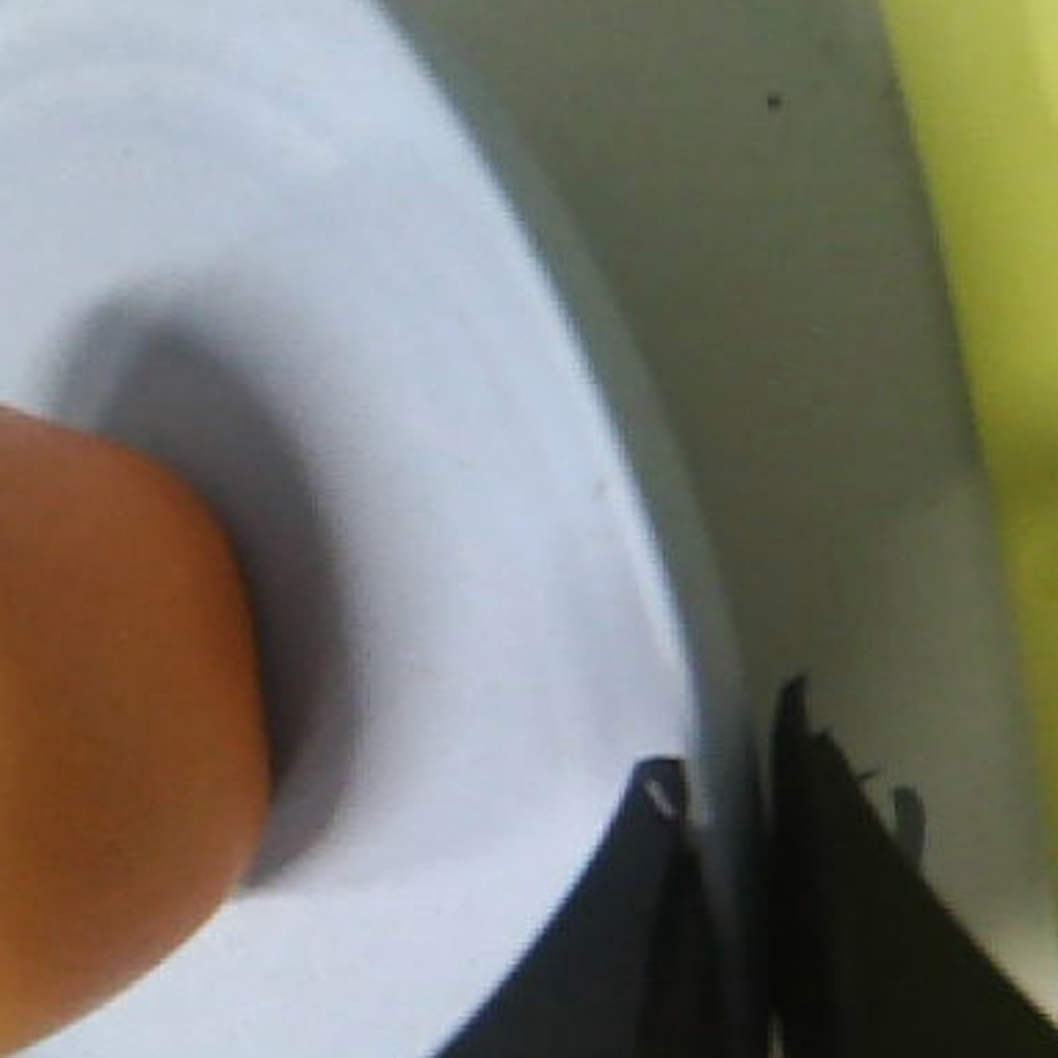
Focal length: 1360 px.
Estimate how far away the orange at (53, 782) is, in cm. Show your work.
Actual size ~ 6.3 cm
Opposite edges: (53, 426), (53, 1028)
Size in the image = 1028 - 426 = 602 px
Depth = focal length * actual size / size in the image = 1360 * 6.3 / 602 = 14.2 cm
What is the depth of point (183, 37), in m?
0.148
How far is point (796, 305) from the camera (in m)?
0.155
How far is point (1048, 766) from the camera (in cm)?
13.5
